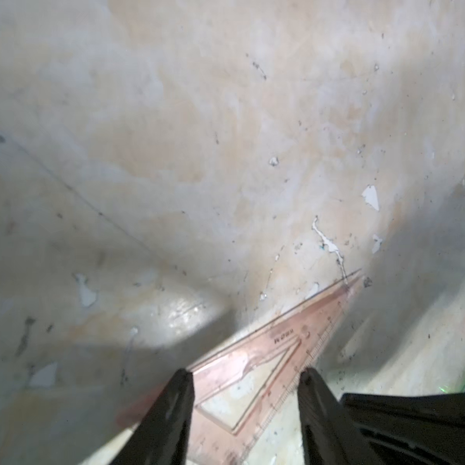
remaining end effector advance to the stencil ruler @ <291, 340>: 3.4 centimetres
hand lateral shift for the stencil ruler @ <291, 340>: right: 2.1 centimetres
